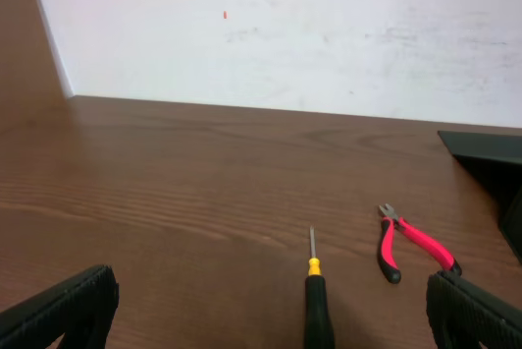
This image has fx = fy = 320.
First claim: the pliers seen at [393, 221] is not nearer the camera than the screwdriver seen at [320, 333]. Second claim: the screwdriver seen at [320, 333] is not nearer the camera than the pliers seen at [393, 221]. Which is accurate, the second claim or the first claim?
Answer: the first claim
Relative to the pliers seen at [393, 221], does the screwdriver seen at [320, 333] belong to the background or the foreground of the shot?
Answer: the foreground
